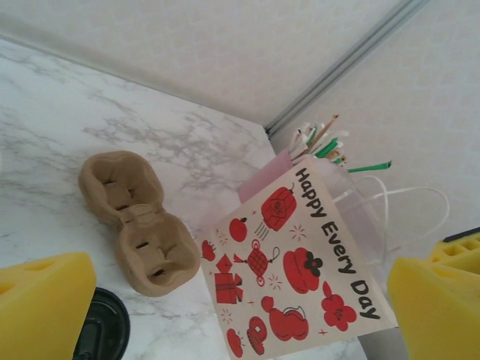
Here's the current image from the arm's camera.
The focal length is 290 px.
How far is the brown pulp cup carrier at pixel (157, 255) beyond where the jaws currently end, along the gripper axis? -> Roughly 9.8 inches ahead of the tips.
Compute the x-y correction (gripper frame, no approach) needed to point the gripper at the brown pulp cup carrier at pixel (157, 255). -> Shift 4.9 inches to the left and 9.4 inches down.
